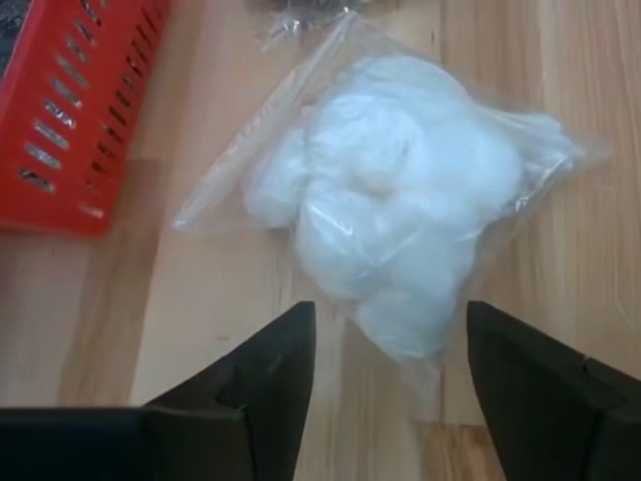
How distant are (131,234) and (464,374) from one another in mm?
123

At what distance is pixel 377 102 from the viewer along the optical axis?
0.126m

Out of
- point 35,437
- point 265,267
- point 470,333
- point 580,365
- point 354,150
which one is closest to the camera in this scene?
point 35,437

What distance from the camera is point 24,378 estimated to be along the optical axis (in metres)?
0.155

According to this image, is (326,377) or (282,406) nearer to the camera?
(282,406)

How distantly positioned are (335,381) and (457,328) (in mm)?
39

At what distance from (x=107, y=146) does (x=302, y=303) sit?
10.1 centimetres

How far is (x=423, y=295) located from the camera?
106 millimetres

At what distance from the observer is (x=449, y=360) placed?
0.397 feet

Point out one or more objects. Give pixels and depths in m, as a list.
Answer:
- white crinkly packet (389, 254): 0.109 m
- red bin (55, 122): 0.132 m

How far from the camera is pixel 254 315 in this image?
140 millimetres

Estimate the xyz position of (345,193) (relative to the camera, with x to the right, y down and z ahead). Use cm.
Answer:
(0.7, -1.3, 11.8)

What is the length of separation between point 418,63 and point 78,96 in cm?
10.7

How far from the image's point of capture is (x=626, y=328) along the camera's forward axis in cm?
11.1

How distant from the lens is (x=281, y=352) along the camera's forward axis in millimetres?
75

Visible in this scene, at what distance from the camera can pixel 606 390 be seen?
6.0cm

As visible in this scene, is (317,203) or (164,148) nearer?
(317,203)

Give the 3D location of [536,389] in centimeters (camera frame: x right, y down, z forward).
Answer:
(3.7, 2.5, 7.0)
